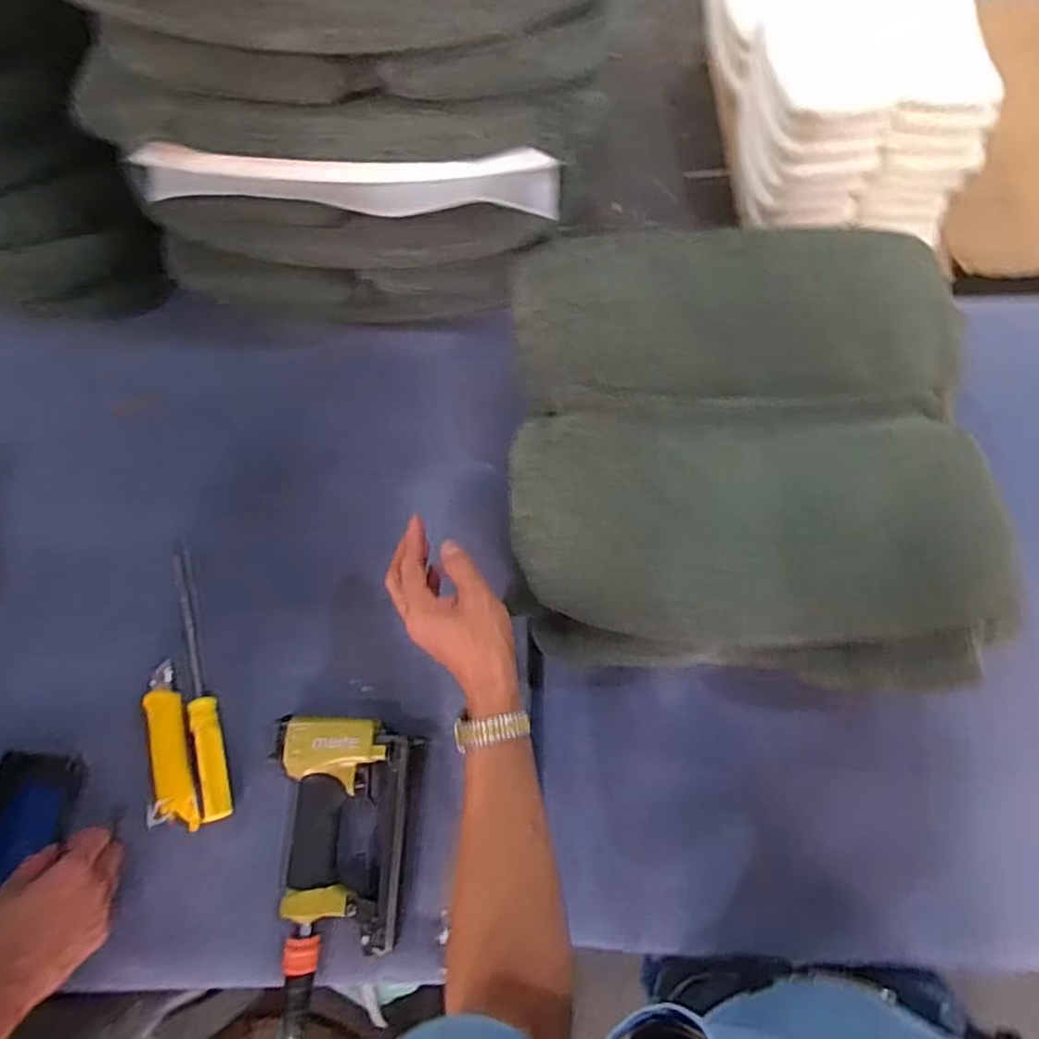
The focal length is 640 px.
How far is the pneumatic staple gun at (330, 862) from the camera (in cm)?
58.9
